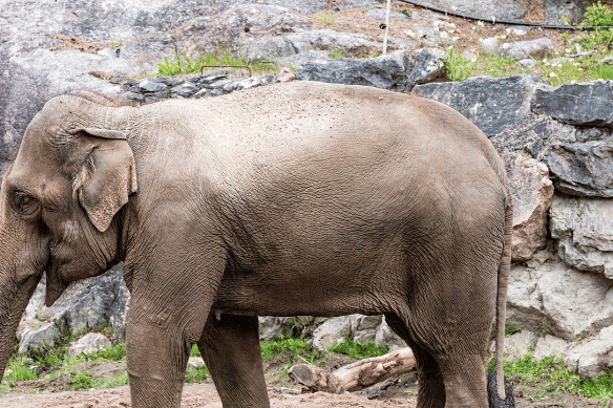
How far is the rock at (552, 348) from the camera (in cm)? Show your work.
Edges: (535, 346), (568, 346)
Real span ≈ 32.2 cm
Span in pixels = 568 - 535 = 33 px
Focal length ≈ 1830 px
Depth = focal length * real span / span in pixels = 1830 * 32.2 / 33 = 1785.6 cm
